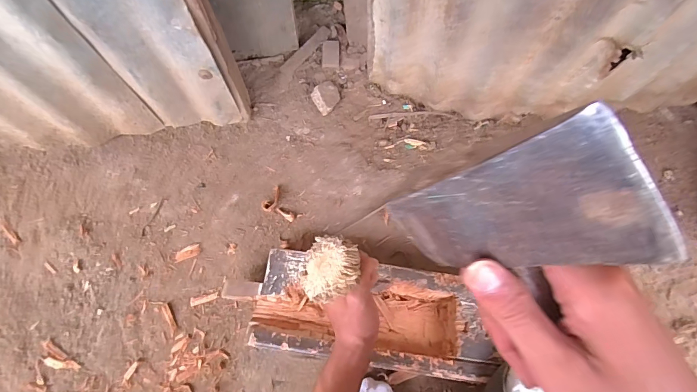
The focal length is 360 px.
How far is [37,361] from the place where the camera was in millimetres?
531

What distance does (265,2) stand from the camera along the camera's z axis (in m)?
0.56

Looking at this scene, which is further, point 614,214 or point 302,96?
point 302,96

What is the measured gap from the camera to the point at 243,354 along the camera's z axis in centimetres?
54.3

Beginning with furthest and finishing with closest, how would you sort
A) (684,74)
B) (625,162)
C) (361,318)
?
(684,74) > (361,318) > (625,162)

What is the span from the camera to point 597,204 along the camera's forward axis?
0.13m

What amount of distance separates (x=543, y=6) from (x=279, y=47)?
0.41m

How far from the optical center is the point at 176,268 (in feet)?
1.88

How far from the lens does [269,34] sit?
0.61 metres

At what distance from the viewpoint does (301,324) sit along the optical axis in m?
0.51

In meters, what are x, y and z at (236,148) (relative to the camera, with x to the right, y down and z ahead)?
(-0.194, -0.082, 0.627)

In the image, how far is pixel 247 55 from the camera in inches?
25.34

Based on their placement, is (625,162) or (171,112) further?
(171,112)

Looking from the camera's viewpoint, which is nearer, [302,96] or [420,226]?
[420,226]

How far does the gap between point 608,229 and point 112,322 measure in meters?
0.64

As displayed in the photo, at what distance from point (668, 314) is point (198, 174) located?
2.560 ft

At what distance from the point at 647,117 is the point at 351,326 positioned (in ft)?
2.21

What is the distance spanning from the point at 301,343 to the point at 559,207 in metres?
0.42

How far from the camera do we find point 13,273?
56.1 cm

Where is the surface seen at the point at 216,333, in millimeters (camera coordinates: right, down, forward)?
(-199, 208, 549)

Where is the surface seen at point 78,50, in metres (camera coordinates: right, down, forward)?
(-0.317, -0.171, 0.426)

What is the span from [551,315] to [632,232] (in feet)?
0.23

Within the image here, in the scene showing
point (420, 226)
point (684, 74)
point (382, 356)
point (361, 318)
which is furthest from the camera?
point (684, 74)
